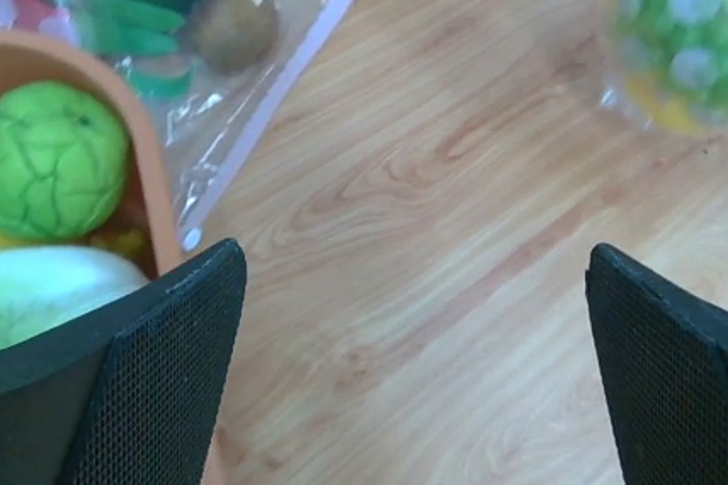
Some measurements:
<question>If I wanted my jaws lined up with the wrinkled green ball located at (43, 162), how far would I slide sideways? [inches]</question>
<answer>Approximately 6.0 in left.</answer>
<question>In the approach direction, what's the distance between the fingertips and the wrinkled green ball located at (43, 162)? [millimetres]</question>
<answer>That'd be 97 mm.</answer>
